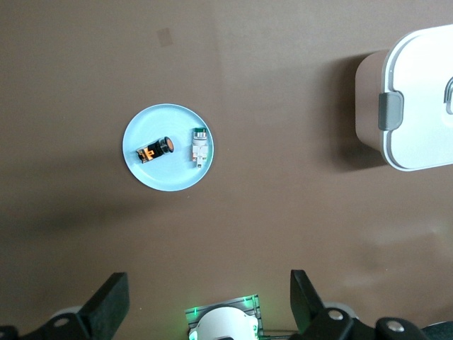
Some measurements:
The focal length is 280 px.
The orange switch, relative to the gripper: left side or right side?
Left, no doubt.
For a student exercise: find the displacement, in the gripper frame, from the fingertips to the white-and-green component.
Roughly 2 inches to the left, 3 inches up and 16 inches forward.
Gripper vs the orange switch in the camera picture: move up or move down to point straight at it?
Up in the wrist-cam view.
